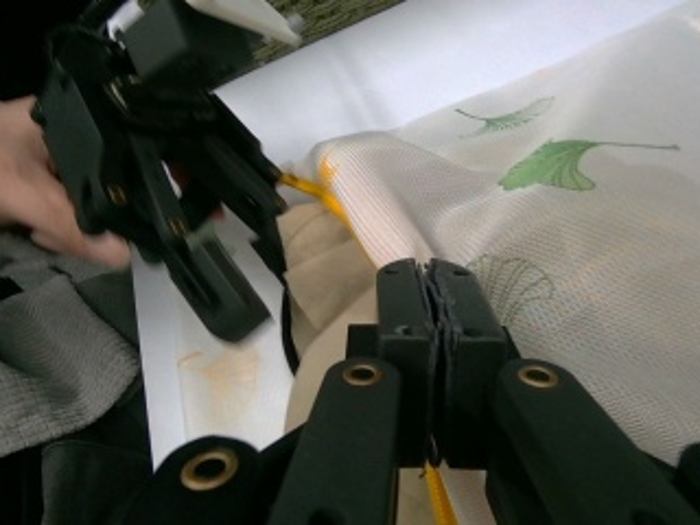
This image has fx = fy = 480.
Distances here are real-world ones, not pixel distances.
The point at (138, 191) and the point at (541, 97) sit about 23.8 cm from each other.
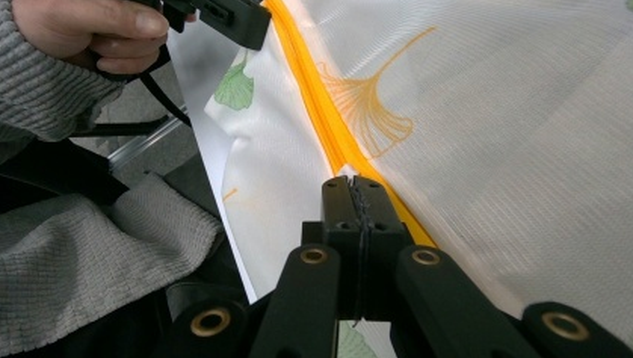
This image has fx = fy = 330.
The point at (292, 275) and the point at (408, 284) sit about 2.2 cm from each other.
